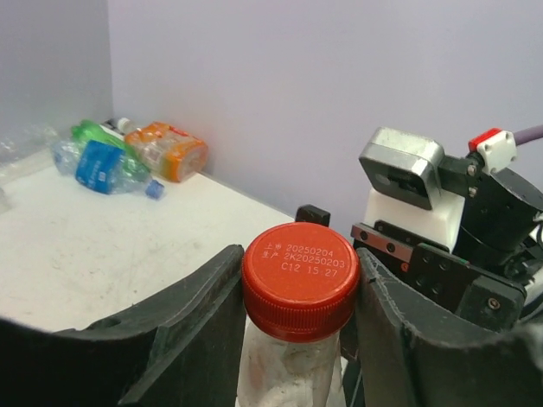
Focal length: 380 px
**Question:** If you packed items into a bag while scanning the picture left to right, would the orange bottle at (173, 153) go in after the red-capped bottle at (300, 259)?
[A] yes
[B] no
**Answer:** B

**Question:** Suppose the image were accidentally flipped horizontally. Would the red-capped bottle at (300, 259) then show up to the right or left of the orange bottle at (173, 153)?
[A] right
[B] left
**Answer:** B

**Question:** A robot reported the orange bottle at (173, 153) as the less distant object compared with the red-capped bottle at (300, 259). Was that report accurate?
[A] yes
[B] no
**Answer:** B

